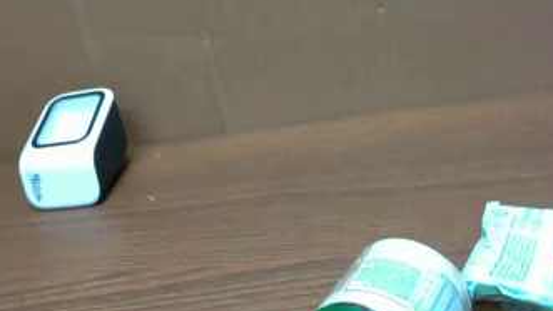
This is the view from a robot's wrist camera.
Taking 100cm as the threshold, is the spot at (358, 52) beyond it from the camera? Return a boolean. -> false
